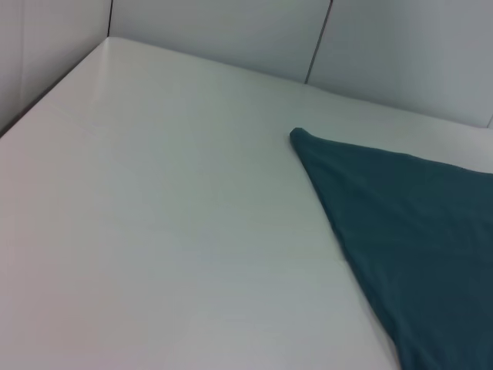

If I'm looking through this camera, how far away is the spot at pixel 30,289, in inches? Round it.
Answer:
About 11 inches.
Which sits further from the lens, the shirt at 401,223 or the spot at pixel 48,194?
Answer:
The shirt at 401,223.
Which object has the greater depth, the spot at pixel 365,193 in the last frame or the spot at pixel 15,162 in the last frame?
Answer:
The spot at pixel 365,193 in the last frame.
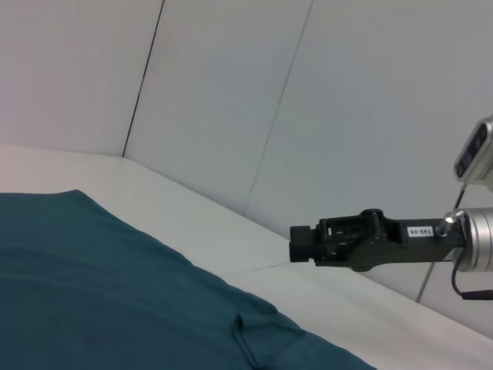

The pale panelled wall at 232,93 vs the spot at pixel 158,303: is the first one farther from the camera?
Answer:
Yes.
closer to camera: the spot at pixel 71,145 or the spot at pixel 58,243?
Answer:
The spot at pixel 58,243.
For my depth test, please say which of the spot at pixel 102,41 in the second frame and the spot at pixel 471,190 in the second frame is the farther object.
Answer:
The spot at pixel 102,41 in the second frame.
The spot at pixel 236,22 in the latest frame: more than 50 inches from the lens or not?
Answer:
No.
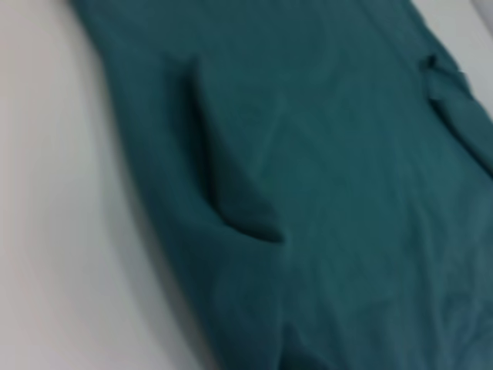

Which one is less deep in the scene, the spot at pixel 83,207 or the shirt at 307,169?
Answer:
The spot at pixel 83,207.
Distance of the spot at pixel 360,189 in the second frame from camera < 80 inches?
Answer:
Yes.
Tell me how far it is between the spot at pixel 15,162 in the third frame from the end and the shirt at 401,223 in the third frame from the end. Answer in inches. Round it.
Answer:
About 15 inches.
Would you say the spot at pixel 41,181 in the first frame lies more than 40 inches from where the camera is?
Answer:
No.
